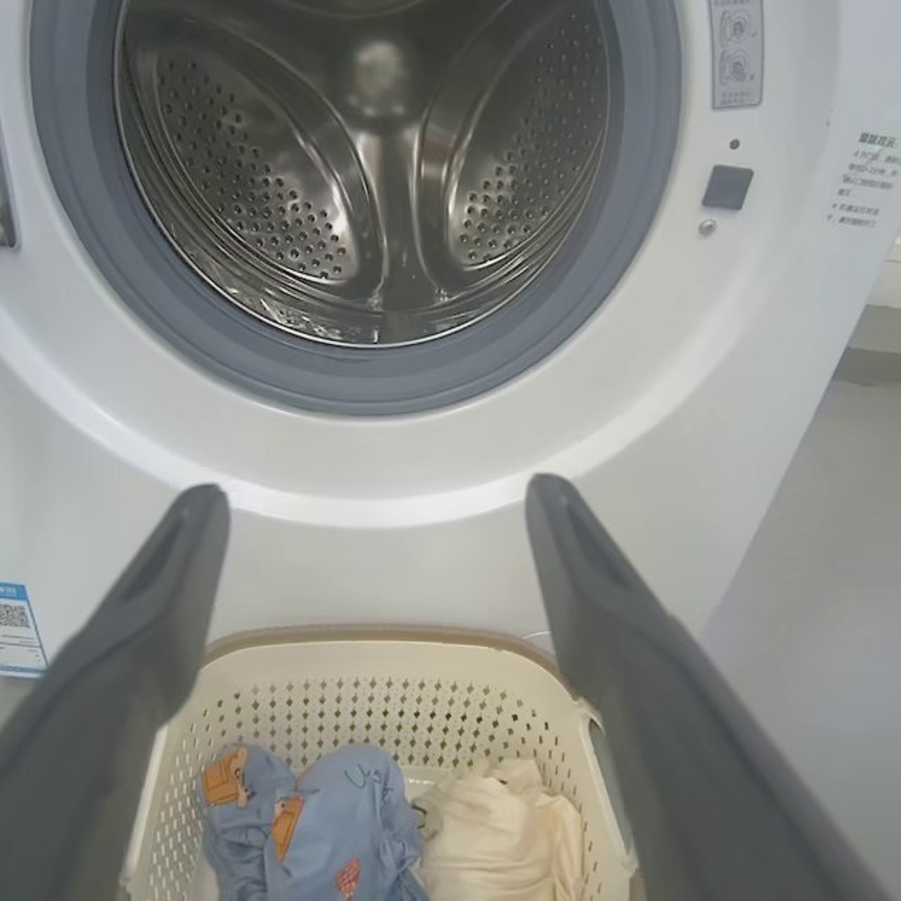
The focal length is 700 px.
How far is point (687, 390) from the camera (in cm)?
41.7
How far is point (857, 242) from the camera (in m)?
0.368
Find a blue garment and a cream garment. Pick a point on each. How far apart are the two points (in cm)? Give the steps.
Blue garment: at (355, 842), depth ≈ 42.9 cm
Cream garment: at (500, 827), depth ≈ 43.1 cm
Offset across the image ≈ 9.0 cm
Depth offset = 43.1 - 42.9 = 0.2 cm
Straight-line distance = √(offset across the image² + depth offset²) = √(9.0² + 0.2²) = 9.0 cm
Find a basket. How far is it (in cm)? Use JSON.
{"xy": [462, 704], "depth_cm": 53.1}
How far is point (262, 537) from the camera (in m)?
0.479
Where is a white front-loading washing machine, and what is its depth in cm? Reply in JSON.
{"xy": [343, 195], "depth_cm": 71.4}
